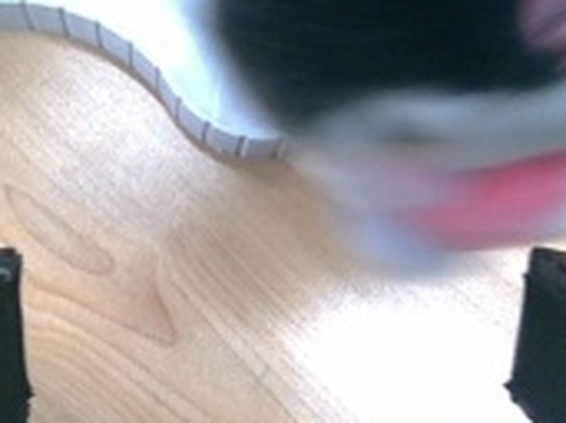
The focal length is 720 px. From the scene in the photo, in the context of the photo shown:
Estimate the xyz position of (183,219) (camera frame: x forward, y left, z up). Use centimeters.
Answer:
(19.5, 2.8, -0.2)

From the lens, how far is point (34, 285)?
185 millimetres

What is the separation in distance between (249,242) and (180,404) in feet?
0.155

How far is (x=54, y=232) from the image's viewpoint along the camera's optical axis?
0.620 feet

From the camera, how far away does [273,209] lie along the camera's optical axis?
0.199 metres

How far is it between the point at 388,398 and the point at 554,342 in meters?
0.102

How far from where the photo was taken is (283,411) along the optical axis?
7.45 inches

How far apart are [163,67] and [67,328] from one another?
74mm

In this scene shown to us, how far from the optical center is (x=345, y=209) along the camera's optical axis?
0.202 m

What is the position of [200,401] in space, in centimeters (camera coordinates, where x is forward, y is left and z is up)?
(18.6, 2.2, -5.0)

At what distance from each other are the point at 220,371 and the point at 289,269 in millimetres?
33

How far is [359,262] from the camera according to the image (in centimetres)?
20.0

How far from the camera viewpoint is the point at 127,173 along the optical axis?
0.195 metres

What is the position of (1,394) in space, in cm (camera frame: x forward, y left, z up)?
(8.8, 3.6, -2.4)

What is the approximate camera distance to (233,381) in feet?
0.619

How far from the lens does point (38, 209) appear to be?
0.190 metres

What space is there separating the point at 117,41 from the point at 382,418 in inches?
4.87

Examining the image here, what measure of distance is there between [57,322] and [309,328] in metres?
0.067
